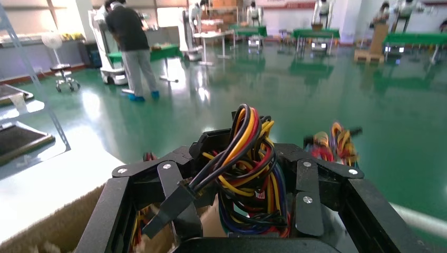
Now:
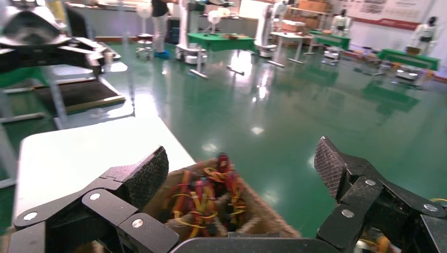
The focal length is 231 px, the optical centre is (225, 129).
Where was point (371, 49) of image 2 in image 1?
[286, 31]
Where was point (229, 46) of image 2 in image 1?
[155, 58]
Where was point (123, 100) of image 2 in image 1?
[52, 139]
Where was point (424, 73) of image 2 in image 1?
[331, 43]
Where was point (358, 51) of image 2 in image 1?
[276, 35]
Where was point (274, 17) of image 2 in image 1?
[192, 20]
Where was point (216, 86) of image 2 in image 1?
[153, 99]
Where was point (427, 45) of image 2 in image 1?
[327, 18]
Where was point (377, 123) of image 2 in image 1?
[305, 94]
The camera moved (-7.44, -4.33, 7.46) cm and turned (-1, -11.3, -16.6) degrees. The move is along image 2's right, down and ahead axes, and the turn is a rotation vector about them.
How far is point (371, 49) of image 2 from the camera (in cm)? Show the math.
Same point in image 1: (286, 31)
Lens distortion: small
With the camera's turn undone = (286, 31) rotated by (1, 11.3, 16.6) degrees = (368, 48)
Parallax in x = 368 - 371 = -3 px, too small to triangulate
Depth by eye ≈ 631.1 cm
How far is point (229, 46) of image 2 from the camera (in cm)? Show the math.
Same point in image 1: (155, 58)
Lens distortion: small
With the camera's turn undone = (155, 58) rotated by (1, 11.3, 16.6) degrees = (225, 46)
Parallax in x = 225 - 229 = -4 px, too small to triangulate
Depth by eye ≈ 377.0 cm
